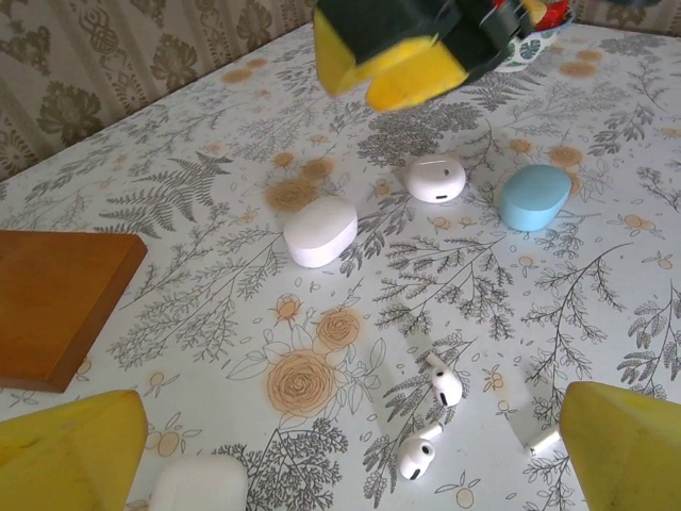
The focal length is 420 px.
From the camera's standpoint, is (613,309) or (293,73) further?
(293,73)

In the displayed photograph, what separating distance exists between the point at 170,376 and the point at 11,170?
0.345 m

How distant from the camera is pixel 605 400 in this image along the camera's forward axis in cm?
7.6

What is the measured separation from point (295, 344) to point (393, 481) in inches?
3.82

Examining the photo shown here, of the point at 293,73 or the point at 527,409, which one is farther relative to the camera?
the point at 293,73

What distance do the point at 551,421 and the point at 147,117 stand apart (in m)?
0.497

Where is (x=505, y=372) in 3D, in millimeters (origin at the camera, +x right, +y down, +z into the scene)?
(92, 66, 236)

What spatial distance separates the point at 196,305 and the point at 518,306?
0.216 metres

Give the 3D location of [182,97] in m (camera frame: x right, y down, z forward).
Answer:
(-0.200, -0.196, 0.508)

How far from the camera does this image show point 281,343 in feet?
0.856

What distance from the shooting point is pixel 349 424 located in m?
0.224

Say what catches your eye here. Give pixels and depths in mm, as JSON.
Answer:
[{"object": "worktop", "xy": [596, 309], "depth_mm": 257}, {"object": "table", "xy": [212, 191], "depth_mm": 374}, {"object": "loose earbuds", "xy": [447, 385], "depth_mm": 216}, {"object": "oval white case", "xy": [318, 231], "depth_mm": 289}, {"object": "round white case", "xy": [436, 178], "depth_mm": 325}, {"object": "blue case", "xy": [534, 197], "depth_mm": 293}]

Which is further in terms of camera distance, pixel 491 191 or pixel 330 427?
pixel 491 191

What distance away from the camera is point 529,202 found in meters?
0.291

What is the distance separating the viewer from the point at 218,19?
1.788ft

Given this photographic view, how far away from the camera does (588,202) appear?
32.2cm

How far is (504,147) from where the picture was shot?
379 millimetres

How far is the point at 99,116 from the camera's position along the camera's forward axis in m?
0.478
